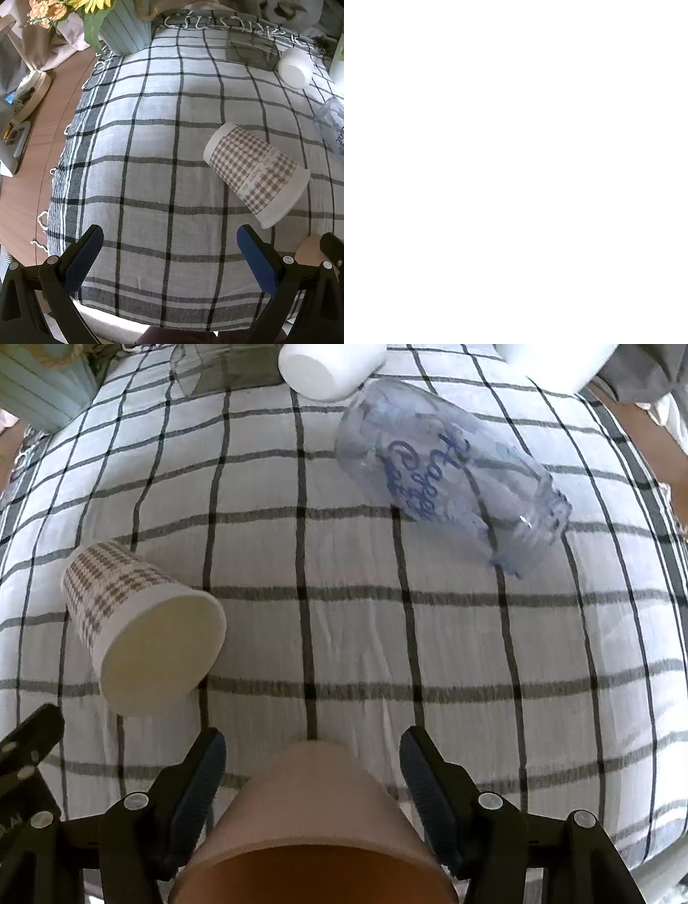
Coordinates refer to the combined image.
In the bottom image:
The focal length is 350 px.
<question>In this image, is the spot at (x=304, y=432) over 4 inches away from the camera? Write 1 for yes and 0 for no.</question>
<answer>1</answer>
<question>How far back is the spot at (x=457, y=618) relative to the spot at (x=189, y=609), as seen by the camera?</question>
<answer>Roughly 1.6 inches.</answer>
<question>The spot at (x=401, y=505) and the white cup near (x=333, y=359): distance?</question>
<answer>Roughly 4.9 inches.</answer>
